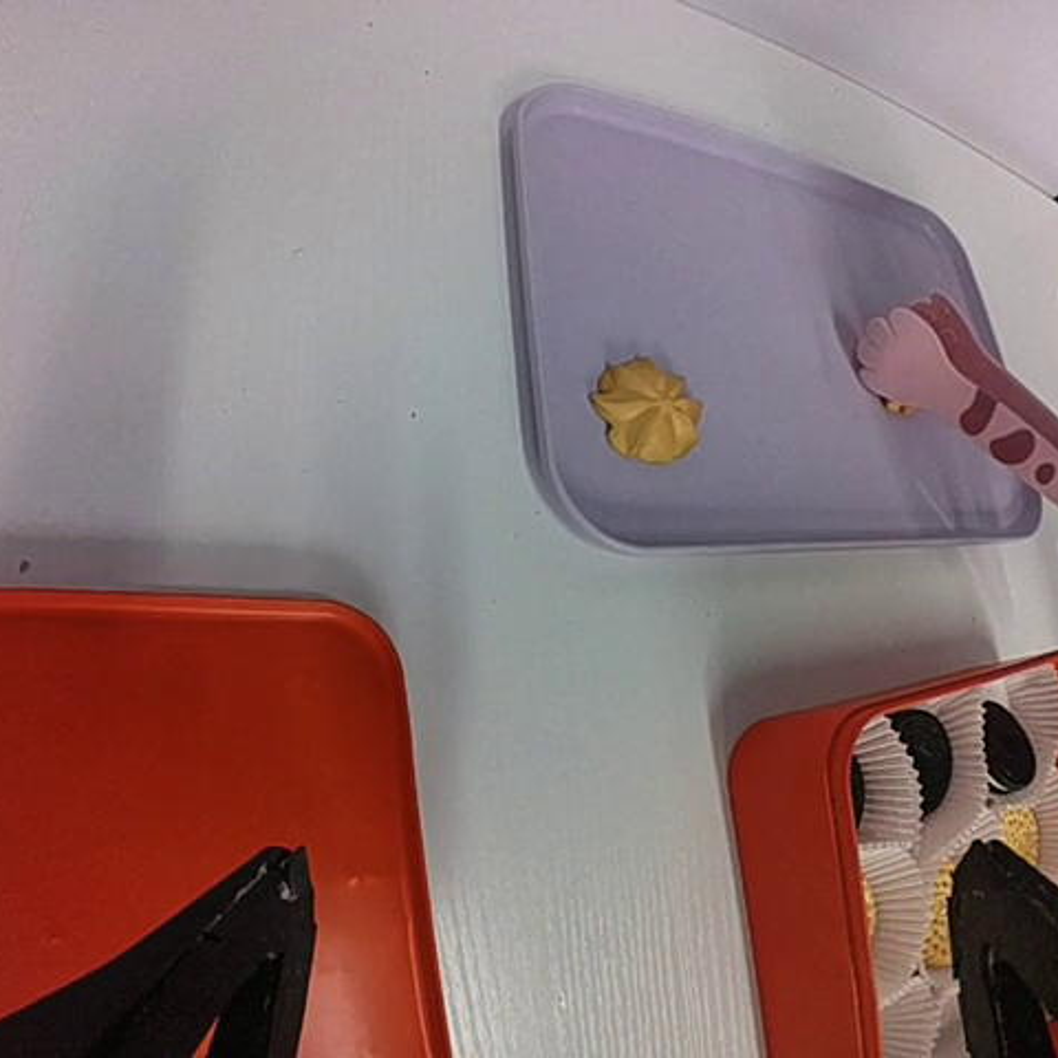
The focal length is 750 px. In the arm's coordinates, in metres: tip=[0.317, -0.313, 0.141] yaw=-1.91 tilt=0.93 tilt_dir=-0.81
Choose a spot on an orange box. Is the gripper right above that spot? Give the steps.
Orange box: at (790, 770)
Where the gripper would land: (401, 830)
Gap right in the image: about 0.117 m
Gap up in the image: about 0.020 m
Image right, in the arm's axes = (cos(yaw), sin(yaw)) = (cos(-1.91), sin(-1.91)) = (-0.333, -0.943)
Image up, in the arm's axes = (-sin(yaw), cos(yaw)) = (0.943, -0.333)
Move = gap right * image right + gap up * image up = 0.117 * (-0.333, -0.943) + 0.020 * (0.943, -0.333) = (-0.020, -0.117) m
Target = tip + move = (0.317, -0.313) + (-0.020, -0.117) = (0.297, -0.430) m
Length of the move = sqrt((-0.020)^2 + (-0.117)^2) = 0.119 m
Lined up (within 0.02 m)? 0.119 >= 0.02, so no
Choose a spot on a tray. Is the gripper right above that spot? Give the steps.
Tray: at (682, 243)
Where the gripper would land: (401, 830)
Gap right in the image: about 0.099 m
Gap up in the image: about 0.245 m
Image right, in the arm's axes = (cos(yaw), sin(yaw)) = (cos(-1.91), sin(-1.91)) = (-0.333, -0.943)
Image up, in the arm's axes = (-sin(yaw), cos(yaw)) = (0.943, -0.333)
Move = gap right * image right + gap up * image up = 0.099 * (-0.333, -0.943) + 0.245 * (0.943, -0.333) = (0.198, -0.175) m
Target = tip + move = (0.317, -0.313) + (0.198, -0.175) = (0.515, -0.488) m
Length of the move = sqrt(0.198^2 + (-0.175)^2) = 0.264 m
Lined up (within 0.02 m)? 0.264 >= 0.02, so no
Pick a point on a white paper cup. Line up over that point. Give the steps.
White paper cup: at (891, 781)
Where the gripper would land: (401, 830)
Gap right in the image: about 0.177 m
Gap up in the image: about 0.014 m
Image right, in the arm's axes = (cos(yaw), sin(yaw)) = (cos(-1.91), sin(-1.91)) = (-0.333, -0.943)
Image up, in the arm's axes = (-sin(yaw), cos(yaw)) = (0.943, -0.333)
Move = gap right * image right + gap up * image up = 0.177 * (-0.333, -0.943) + 0.014 * (0.943, -0.333) = (-0.046, -0.172) m
Target = tip + move = (0.317, -0.313) + (-0.046, -0.172) = (0.271, -0.485) m
Length of the move = sqrt((-0.046)^2 + (-0.172)^2) = 0.178 m
Lined up already (within 0.02 m)? 0.178 >= 0.02, so no
